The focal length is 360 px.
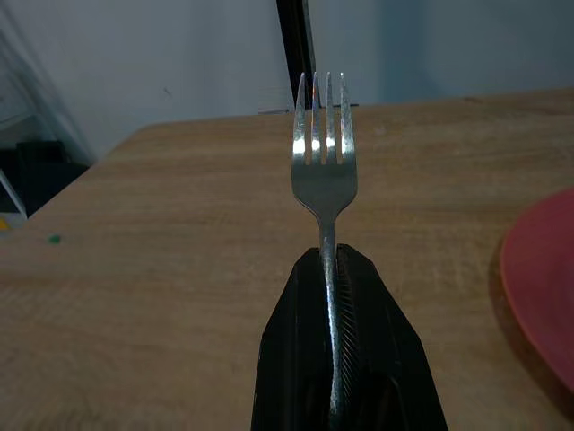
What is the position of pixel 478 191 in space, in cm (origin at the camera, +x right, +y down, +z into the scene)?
(14.6, -1.4, 27.7)

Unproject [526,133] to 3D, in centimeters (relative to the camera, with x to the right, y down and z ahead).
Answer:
(21.9, -7.0, 33.2)

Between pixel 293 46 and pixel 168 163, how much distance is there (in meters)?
0.523

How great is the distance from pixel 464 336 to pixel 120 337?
0.203 meters

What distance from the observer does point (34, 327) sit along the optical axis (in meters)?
0.257

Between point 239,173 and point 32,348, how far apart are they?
0.232 m

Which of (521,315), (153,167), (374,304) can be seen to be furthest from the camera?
(153,167)

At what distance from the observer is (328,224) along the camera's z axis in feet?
0.369

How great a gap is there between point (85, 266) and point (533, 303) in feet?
1.060

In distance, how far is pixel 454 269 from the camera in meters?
0.220

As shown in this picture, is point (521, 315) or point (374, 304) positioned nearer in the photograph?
point (374, 304)

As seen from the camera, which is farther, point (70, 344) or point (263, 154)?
point (263, 154)

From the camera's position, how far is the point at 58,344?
0.236 metres

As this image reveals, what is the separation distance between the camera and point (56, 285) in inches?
11.52

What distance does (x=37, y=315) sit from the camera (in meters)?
0.266

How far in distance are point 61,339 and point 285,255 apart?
0.525 feet

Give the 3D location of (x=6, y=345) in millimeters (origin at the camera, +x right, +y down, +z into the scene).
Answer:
(-193, 93, 247)

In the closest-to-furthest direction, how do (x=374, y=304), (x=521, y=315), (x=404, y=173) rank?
(x=374, y=304)
(x=521, y=315)
(x=404, y=173)

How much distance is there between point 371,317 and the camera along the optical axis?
73mm

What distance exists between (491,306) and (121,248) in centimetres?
28.8

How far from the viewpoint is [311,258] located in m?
0.097

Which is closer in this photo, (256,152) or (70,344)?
(70,344)

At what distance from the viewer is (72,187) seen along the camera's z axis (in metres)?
0.456
